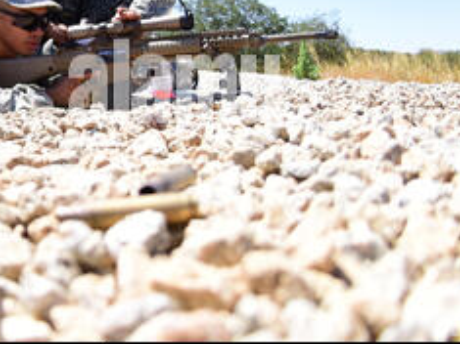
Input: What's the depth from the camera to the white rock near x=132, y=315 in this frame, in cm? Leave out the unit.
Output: 24.0
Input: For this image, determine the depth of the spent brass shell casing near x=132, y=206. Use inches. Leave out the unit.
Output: 11.0
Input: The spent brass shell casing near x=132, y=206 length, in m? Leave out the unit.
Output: 0.050
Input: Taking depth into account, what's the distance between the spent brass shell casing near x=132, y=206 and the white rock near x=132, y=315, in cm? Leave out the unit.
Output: 4.9
